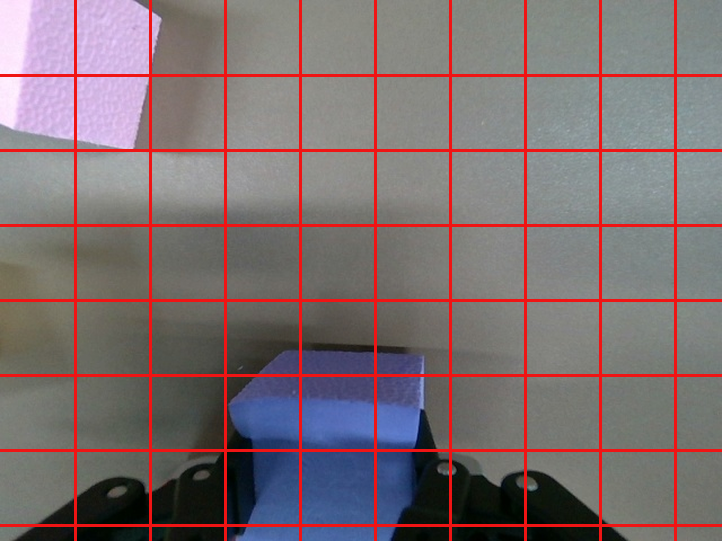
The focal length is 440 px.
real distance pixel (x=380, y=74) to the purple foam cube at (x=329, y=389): 0.127 metres
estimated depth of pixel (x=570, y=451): 0.192 metres
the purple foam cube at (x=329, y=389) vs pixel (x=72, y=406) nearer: The purple foam cube at (x=329, y=389)
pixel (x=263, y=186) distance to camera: 0.197 metres
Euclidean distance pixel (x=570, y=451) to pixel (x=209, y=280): 0.183 metres
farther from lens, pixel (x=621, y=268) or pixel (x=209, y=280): Pixel (x=209, y=280)
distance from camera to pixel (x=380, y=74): 0.180 metres
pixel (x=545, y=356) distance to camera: 0.187 metres
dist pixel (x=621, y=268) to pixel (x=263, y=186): 0.156 metres
